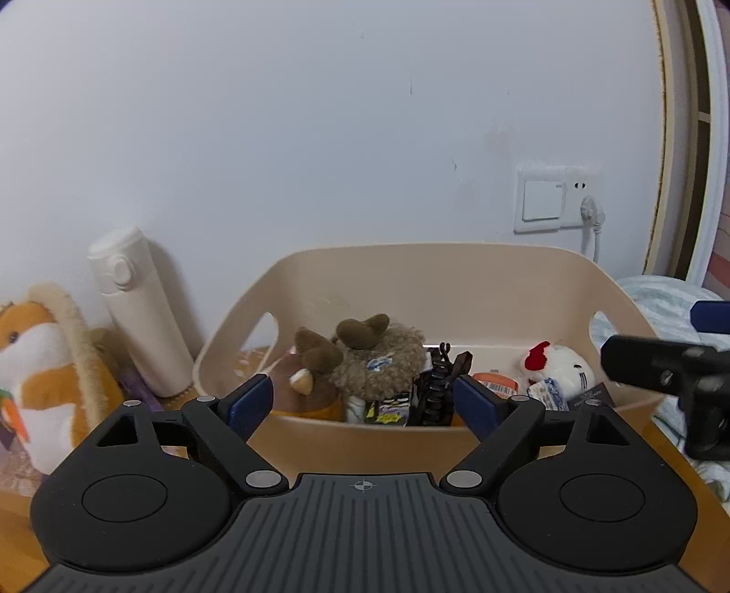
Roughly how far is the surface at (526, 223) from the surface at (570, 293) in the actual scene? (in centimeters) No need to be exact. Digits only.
15

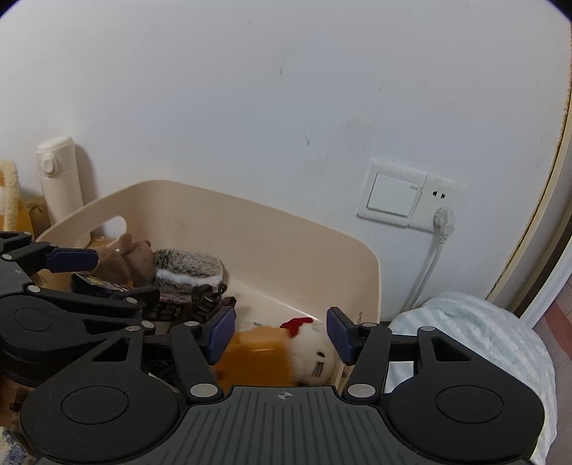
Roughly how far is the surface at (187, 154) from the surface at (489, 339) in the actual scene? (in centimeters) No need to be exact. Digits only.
47

